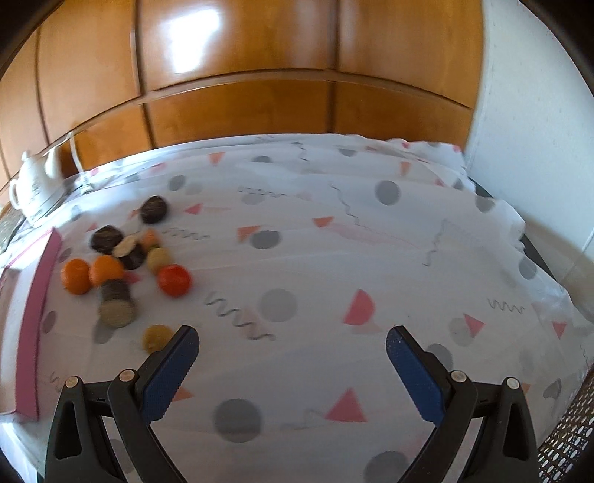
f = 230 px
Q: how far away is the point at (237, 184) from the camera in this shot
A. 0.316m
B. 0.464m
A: A. 0.316m
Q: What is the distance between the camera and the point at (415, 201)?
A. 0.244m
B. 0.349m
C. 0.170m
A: A. 0.244m
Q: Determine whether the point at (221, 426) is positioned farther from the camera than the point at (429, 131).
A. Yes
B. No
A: B. No
